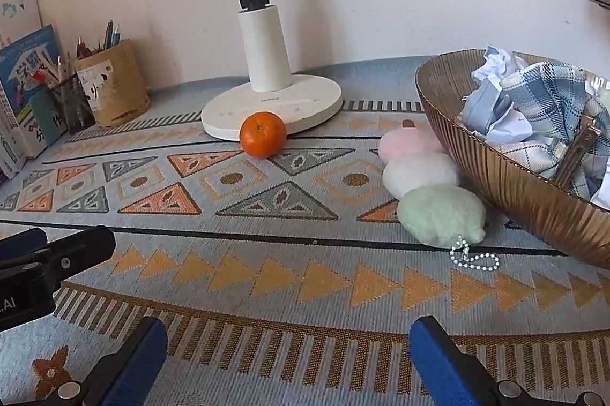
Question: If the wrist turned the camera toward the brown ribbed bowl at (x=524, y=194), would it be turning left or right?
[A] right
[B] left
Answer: A

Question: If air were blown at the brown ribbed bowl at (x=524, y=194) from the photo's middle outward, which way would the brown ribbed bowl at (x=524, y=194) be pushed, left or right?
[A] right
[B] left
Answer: A

